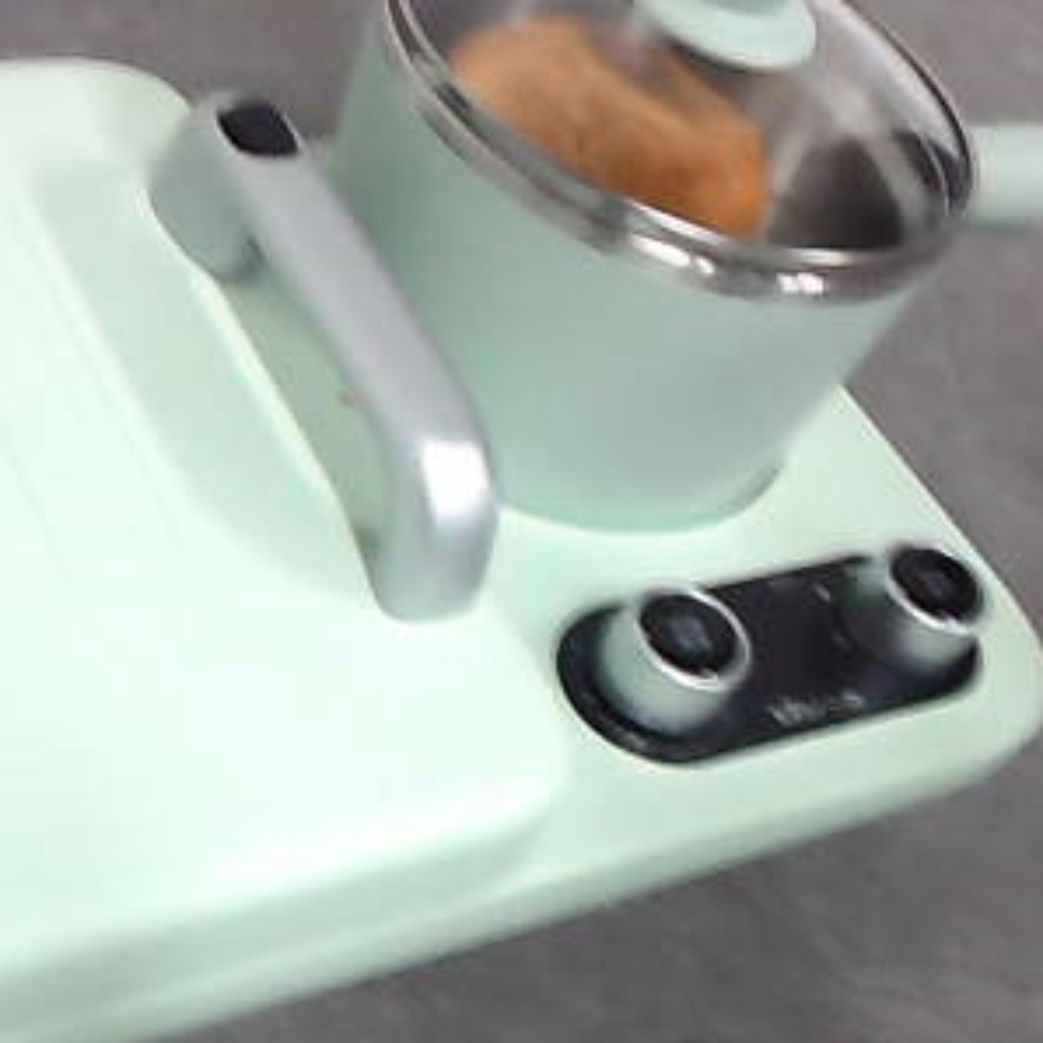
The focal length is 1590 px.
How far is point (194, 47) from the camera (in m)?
0.607
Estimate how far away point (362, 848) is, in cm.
30.3
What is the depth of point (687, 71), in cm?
39.3
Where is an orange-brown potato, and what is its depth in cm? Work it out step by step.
Pixel: (621, 110)
Opposite edges: (453, 49), (768, 175)
Size in pixels = sqrt((768 - 453)^2 + (175 - 49)^2) = 339 px
Actual size: about 8.6 cm
Distance = focal length * actual size / size in pixels = 1590 * 8.6 / 339 = 40.3 cm
